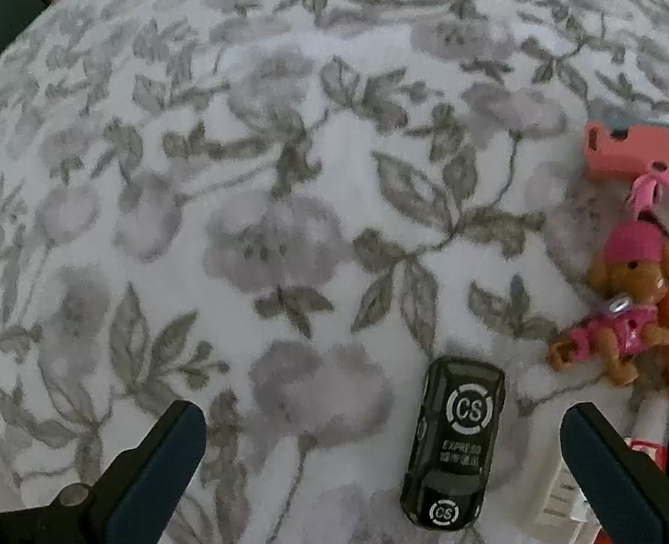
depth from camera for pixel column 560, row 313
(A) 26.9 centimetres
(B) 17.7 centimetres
(B)
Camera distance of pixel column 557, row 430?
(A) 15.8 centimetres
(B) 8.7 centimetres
(A)
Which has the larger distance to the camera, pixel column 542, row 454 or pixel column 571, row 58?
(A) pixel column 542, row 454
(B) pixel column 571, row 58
(B)
